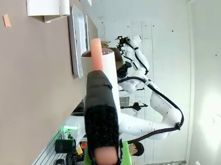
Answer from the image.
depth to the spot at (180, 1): 13 feet.
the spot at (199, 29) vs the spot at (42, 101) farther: The spot at (199, 29).
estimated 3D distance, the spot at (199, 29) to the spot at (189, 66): 3 feet.
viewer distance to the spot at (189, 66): 14 feet.
